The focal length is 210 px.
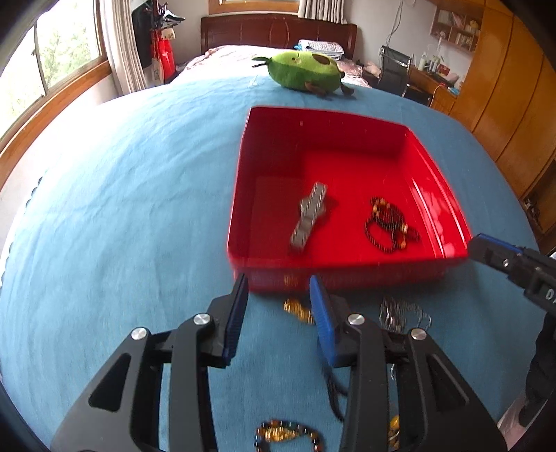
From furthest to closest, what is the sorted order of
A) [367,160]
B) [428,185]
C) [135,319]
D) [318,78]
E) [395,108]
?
[395,108]
[318,78]
[367,160]
[428,185]
[135,319]

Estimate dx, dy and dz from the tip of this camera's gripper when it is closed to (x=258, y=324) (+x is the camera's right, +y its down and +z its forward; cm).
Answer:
(-1.8, 5.1, 4.5)

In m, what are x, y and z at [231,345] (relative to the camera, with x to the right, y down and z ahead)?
(-0.019, 0.047, 0.074)

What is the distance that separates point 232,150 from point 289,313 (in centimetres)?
23.5

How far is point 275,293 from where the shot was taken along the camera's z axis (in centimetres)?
19.2

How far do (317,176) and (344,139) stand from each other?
8.4 centimetres

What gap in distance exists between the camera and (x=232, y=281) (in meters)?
0.194

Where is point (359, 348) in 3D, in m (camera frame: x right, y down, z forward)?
(0.028, 0.041, 0.062)

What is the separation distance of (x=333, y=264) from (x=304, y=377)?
106 mm

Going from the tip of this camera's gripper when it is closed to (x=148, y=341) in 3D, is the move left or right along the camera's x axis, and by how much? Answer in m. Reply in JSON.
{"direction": "left", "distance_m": 0.049}

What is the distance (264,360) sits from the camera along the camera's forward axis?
158 millimetres

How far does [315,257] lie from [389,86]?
2.420 meters

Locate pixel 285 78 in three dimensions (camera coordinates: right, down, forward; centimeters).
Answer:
(1.6, -34.9, 40.8)

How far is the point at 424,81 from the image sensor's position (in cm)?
151.4

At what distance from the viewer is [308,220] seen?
231 millimetres

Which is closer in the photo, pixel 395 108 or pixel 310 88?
pixel 310 88

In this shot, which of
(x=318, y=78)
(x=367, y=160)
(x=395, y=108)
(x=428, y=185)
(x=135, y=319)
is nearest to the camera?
(x=135, y=319)

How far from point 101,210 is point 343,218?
0.330m

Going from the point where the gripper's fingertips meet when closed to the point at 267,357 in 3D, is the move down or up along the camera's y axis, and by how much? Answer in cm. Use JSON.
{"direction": "down", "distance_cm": 7.6}

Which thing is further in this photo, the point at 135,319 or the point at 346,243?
the point at 346,243

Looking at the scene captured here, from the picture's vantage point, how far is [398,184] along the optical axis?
285 millimetres

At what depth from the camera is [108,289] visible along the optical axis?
173 mm

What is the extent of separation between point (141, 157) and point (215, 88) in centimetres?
29.1

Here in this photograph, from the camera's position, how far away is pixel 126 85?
1.100 m

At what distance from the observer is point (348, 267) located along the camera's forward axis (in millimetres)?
144

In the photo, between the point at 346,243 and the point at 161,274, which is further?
the point at 346,243

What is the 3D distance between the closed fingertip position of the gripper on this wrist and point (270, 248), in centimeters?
8.7
